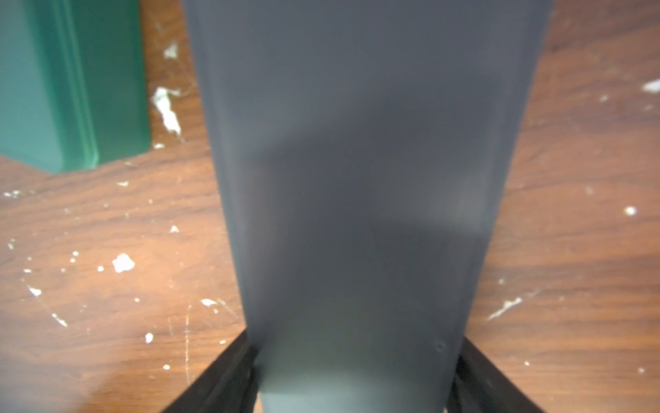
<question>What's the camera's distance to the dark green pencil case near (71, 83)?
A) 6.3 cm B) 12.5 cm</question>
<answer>A) 6.3 cm</answer>
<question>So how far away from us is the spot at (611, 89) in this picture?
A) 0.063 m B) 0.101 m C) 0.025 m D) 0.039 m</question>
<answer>A) 0.063 m</answer>
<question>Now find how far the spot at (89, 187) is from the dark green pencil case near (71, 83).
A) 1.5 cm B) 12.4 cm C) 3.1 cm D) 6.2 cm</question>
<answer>D) 6.2 cm</answer>
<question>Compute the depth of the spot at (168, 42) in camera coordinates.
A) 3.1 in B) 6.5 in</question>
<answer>A) 3.1 in</answer>
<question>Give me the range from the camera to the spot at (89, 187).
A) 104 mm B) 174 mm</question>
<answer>A) 104 mm</answer>
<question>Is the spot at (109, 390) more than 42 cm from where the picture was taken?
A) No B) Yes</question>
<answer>A) No</answer>
